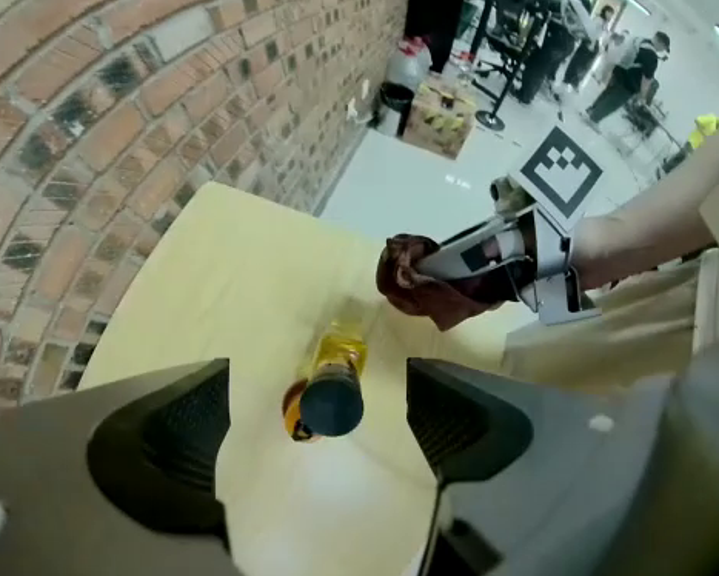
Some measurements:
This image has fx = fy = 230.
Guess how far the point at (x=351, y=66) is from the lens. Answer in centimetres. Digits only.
75.5

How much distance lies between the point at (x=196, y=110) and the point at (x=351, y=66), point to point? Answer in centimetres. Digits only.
86.7

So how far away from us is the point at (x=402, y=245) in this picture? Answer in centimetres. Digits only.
21.5

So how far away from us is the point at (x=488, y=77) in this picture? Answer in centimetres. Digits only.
196.7

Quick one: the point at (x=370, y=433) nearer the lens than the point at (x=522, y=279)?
No.

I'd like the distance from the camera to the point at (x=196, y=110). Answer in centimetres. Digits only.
26.4

